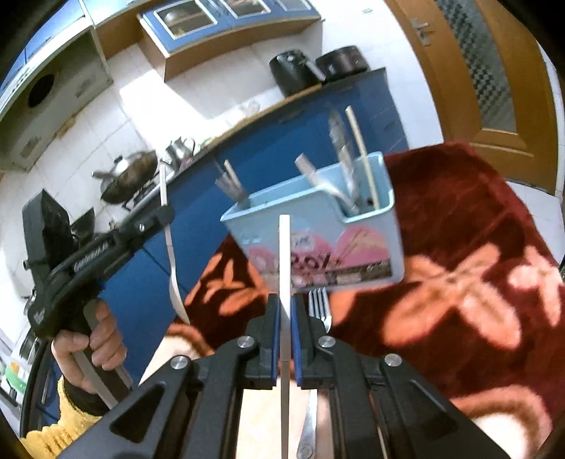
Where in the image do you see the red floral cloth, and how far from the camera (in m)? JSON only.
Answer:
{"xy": [459, 226], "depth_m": 0.196}

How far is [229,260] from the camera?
1.369ft

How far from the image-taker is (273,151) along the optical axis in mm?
780

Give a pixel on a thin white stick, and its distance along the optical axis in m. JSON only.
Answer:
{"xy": [284, 254], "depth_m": 0.127}

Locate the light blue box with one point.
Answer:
(353, 215)

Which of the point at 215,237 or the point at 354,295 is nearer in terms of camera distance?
the point at 354,295

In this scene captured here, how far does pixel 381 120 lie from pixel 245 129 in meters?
0.872

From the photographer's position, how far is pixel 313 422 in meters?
0.137

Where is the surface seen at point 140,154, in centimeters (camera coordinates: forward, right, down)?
(67.1, -56.7, -36.1)

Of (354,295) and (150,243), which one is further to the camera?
(150,243)

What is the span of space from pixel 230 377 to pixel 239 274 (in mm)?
330

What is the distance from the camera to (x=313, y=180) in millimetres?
220

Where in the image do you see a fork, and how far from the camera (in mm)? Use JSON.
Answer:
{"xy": [320, 307], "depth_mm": 225}

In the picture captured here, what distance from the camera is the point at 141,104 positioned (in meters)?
0.809

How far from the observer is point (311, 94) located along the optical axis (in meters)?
0.771

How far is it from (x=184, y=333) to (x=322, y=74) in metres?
1.239

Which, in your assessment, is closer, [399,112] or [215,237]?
[215,237]

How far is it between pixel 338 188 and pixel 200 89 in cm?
123.3

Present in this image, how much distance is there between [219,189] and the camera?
716 mm

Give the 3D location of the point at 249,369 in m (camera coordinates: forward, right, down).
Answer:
(0.067, -0.012, 0.044)

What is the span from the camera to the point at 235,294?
0.324 m
